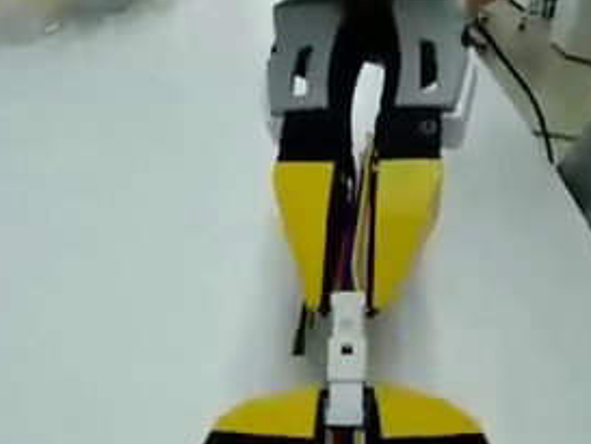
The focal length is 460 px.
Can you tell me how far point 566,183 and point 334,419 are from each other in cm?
32.2

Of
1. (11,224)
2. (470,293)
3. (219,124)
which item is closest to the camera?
(470,293)

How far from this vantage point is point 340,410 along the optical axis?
10.5 centimetres

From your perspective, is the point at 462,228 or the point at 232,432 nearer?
the point at 232,432

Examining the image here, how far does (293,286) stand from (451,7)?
15.6 cm

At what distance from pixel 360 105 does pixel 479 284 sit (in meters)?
0.22

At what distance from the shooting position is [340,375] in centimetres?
11.3

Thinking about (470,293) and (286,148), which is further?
(470,293)

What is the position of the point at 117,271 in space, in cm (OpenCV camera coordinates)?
(-9.8, 2.9, 23.7)

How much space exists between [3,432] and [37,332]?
5.8 cm

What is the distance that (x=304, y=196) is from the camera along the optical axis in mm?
169

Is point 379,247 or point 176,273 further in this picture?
point 176,273

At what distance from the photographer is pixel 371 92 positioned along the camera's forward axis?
419 mm

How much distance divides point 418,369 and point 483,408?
36 millimetres

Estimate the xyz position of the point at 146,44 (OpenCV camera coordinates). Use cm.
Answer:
(-18.7, -20.9, 50.3)

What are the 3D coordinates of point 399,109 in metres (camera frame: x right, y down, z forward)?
(0.039, -0.043, 0.166)

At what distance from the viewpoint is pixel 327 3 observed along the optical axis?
189 mm

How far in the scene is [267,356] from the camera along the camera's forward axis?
0.20m

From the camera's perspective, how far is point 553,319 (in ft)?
0.71

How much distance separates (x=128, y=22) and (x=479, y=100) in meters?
0.48

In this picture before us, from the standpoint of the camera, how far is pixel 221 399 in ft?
0.61

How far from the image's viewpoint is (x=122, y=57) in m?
0.47

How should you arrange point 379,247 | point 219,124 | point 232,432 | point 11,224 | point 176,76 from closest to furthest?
point 232,432, point 379,247, point 11,224, point 219,124, point 176,76
